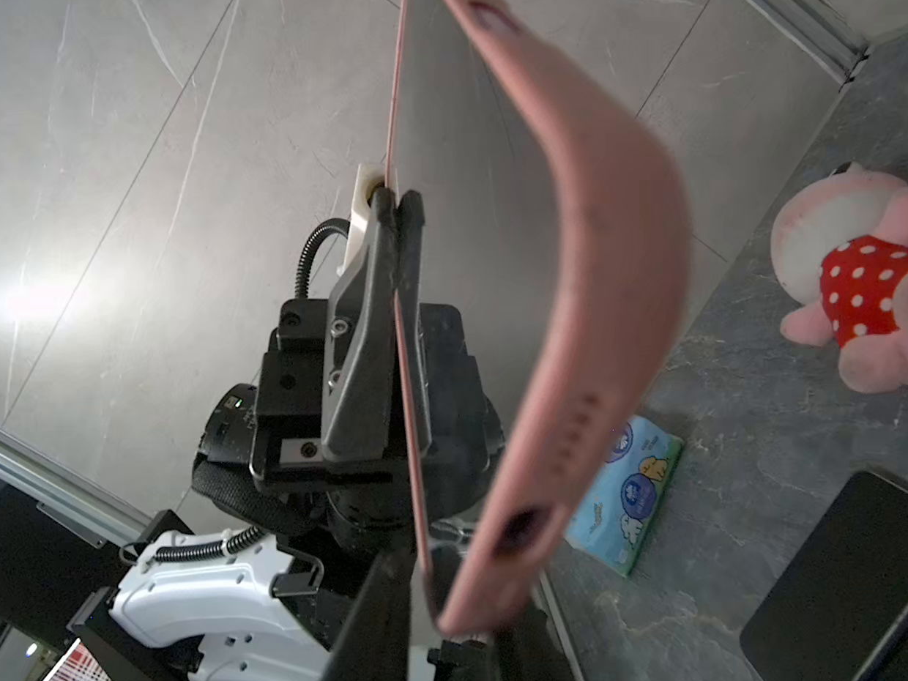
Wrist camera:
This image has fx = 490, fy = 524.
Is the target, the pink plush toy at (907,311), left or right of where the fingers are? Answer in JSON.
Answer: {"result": "right"}
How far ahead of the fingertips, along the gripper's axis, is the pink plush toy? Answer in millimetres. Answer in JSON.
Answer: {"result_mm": 205}
